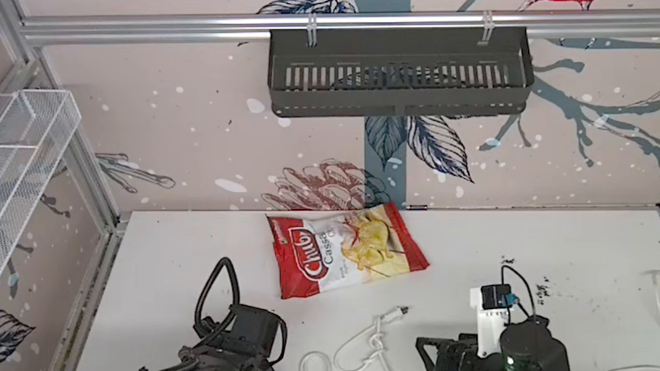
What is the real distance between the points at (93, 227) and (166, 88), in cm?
37.2
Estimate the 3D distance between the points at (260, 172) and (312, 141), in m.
0.138
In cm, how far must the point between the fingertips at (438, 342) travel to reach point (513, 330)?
18.6
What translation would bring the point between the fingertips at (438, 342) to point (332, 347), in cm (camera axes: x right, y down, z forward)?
-16.0, 3.5, 18.6
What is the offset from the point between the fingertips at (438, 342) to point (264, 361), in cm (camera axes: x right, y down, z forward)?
-25.7, 3.6, 5.0
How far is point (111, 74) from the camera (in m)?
1.019
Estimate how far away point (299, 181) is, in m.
1.223
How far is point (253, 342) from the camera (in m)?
0.777
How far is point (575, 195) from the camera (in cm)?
125.8
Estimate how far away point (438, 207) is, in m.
1.265
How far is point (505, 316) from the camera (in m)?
0.738
